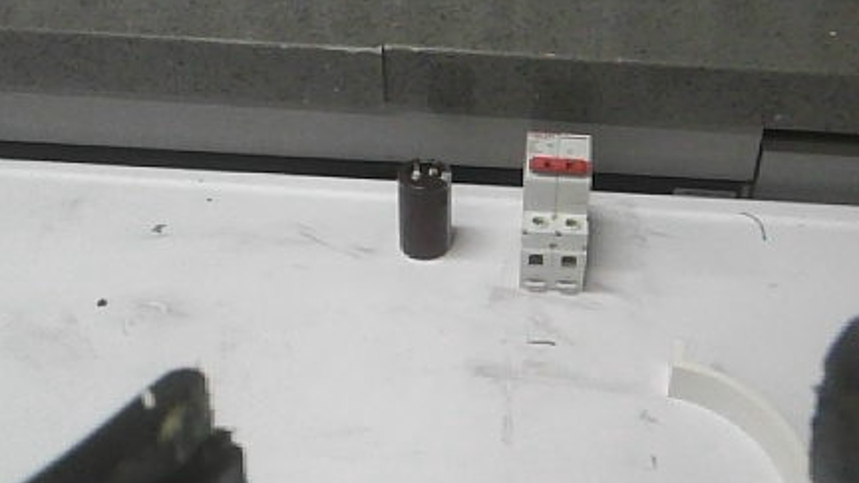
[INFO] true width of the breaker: 0.034 m
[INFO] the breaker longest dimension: 0.083 m
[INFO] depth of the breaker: 0.514 m
